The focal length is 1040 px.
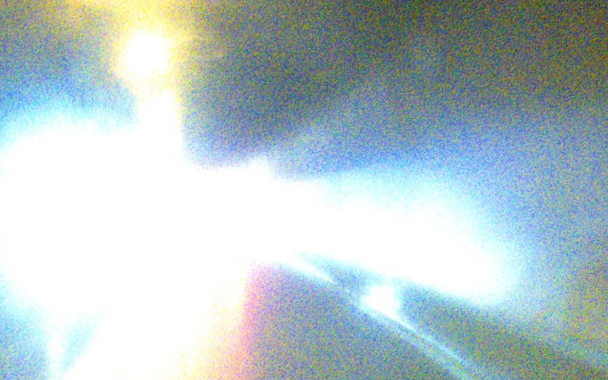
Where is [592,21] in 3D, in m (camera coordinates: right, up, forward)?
(3.01, 1.68, 10.98)

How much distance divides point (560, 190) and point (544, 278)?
1.05 meters

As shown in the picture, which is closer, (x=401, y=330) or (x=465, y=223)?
(x=401, y=330)

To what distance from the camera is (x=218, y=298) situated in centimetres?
3073

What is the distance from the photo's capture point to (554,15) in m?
12.1

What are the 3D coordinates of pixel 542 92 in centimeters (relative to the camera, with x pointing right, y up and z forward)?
(298, 116, 1303)

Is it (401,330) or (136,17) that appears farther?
(136,17)

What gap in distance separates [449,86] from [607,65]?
23.5ft

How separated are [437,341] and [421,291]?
6432 millimetres

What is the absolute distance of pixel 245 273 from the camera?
30618 mm

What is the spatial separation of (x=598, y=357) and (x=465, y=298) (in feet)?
18.4

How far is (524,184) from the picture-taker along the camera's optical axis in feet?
45.6

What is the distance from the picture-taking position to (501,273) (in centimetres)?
1446

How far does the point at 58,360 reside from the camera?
30.7 feet

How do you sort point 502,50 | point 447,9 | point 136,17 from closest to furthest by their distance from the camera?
point 502,50 → point 447,9 → point 136,17

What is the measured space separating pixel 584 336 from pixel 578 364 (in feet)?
3.59

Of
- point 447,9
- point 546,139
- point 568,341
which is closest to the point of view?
point 568,341

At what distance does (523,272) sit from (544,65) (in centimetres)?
250

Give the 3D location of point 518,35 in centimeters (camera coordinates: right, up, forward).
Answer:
(280, 192, 1365)

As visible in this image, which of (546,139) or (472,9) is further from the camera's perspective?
(472,9)

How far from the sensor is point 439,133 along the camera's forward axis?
19163mm

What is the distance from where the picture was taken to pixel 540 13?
40.5 ft

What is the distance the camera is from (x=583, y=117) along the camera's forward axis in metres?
11.5
